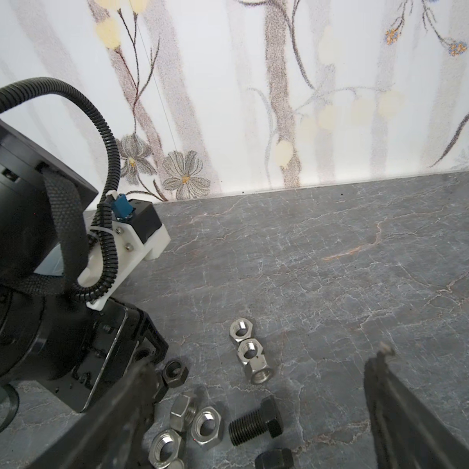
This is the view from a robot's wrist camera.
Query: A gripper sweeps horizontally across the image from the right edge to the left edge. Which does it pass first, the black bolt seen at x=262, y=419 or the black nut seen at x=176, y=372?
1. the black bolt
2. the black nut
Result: 1
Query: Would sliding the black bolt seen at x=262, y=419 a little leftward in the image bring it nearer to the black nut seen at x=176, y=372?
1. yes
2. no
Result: 1
